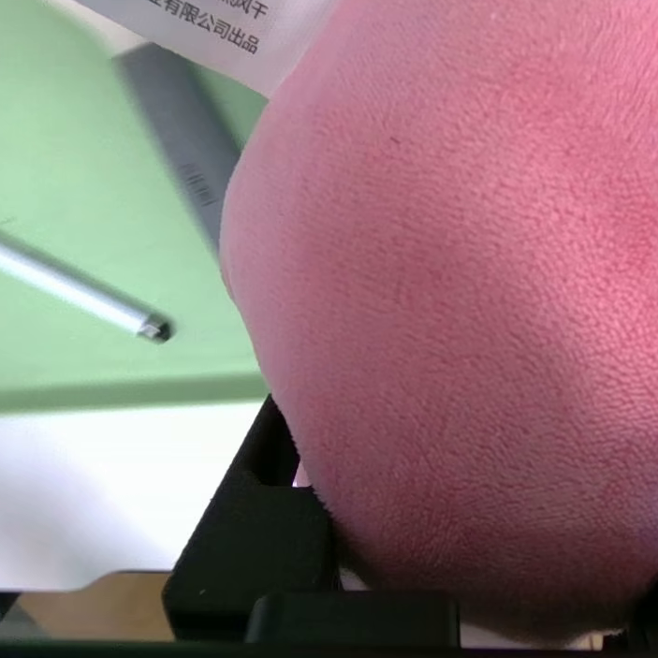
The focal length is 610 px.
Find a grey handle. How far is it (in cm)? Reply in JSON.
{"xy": [197, 141], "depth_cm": 18.3}
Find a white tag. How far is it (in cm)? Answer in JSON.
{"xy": [242, 27], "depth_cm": 17.6}
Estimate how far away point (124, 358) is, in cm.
26.0
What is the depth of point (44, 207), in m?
0.223
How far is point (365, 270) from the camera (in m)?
0.071
